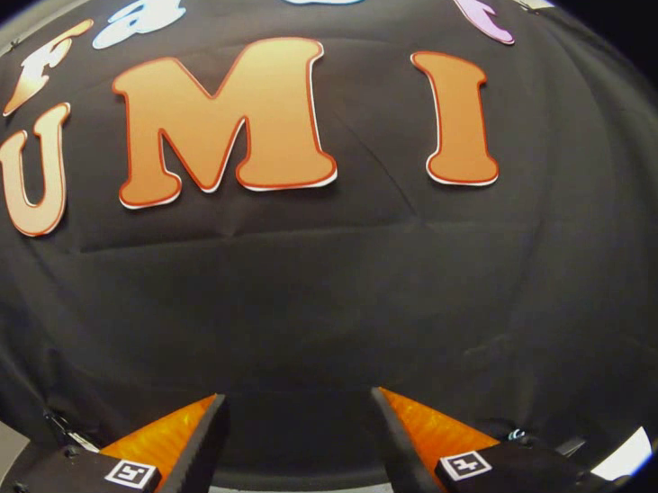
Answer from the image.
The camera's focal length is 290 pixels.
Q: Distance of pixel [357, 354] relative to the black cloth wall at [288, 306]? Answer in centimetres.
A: 18
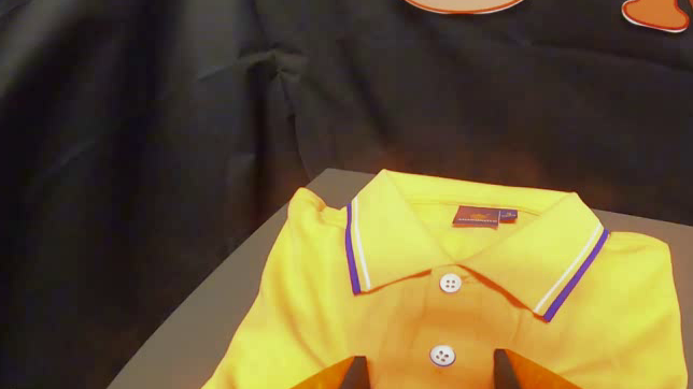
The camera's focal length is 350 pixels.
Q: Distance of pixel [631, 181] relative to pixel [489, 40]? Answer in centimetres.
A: 41
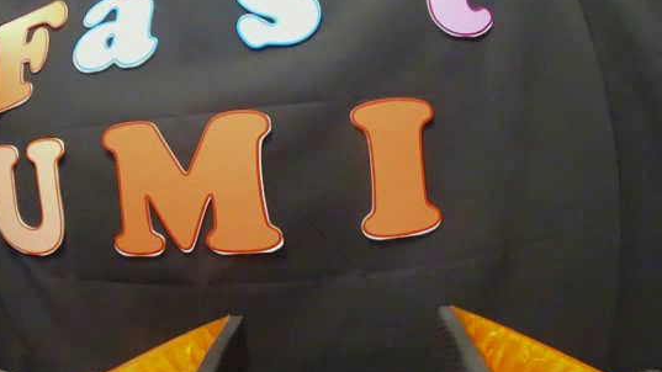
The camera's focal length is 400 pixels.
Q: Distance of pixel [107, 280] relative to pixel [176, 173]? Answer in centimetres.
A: 33
